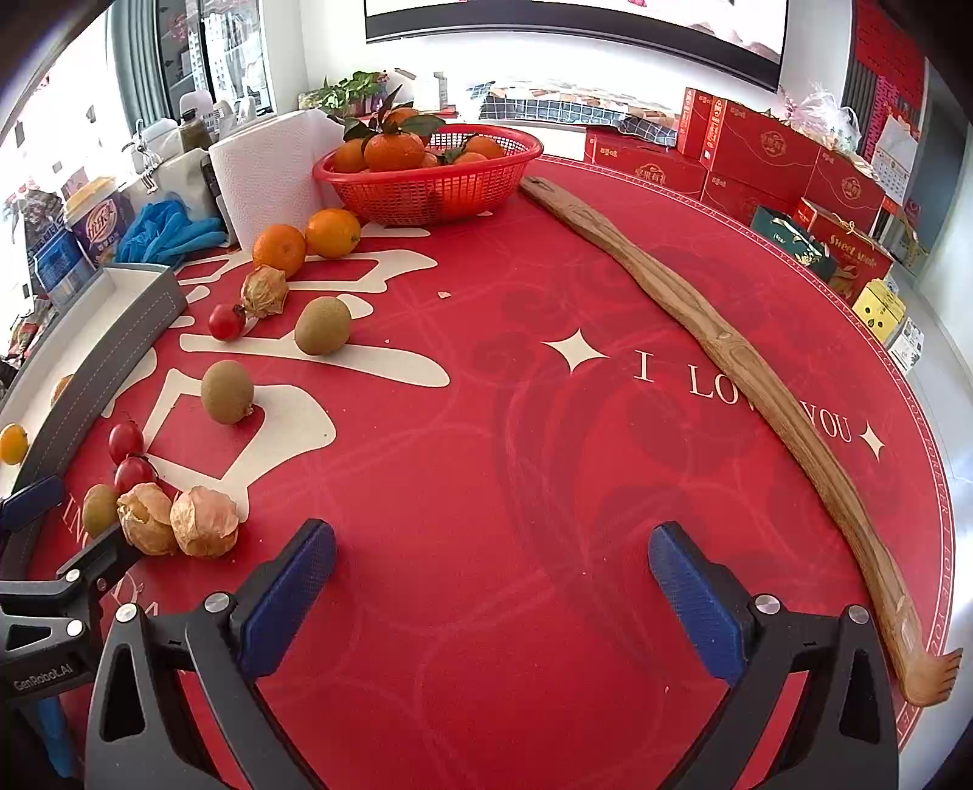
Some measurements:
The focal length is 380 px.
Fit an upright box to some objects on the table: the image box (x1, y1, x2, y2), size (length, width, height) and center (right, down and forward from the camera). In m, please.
- dried physalis fruit: [171, 486, 239, 557]; [0.024, 0.021, 0.024]; [-0.094, 0.043, 0.097] m

